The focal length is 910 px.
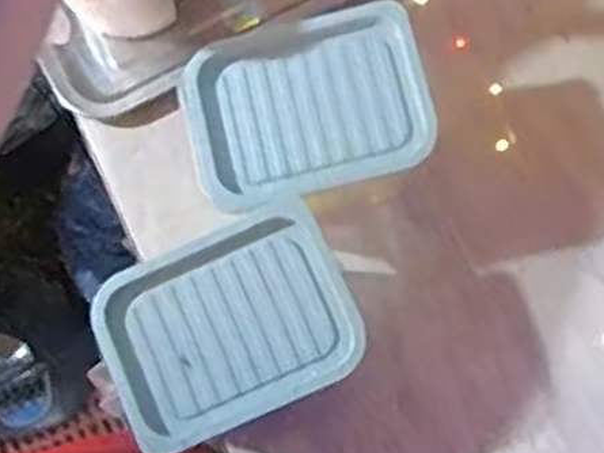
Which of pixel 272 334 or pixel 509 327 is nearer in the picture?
pixel 272 334

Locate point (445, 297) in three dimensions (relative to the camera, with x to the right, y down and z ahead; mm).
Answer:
(103, 51, 647)

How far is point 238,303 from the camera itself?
0.562m

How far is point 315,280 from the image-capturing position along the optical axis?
1.834 feet

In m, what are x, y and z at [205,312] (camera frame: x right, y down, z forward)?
(-0.058, 0.053, 0.562)

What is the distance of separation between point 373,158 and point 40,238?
874 millimetres

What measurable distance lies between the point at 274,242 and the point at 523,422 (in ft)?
0.726

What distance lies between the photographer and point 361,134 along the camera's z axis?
58.1 cm

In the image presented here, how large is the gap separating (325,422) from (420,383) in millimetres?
73

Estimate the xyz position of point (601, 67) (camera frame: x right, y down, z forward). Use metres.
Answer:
(0.231, -0.123, 0.687)

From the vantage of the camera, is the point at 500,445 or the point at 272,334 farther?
the point at 500,445

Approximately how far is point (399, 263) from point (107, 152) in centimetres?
23.4

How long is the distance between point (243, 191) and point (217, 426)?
0.145m

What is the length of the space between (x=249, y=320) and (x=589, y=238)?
0.263 metres

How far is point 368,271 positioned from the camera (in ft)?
2.169

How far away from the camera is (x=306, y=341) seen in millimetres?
552

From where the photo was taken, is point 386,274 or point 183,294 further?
point 386,274

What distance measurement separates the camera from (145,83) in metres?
0.702

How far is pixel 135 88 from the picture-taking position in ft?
2.296

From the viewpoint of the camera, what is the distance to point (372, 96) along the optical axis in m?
0.585

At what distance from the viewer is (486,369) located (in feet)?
2.105
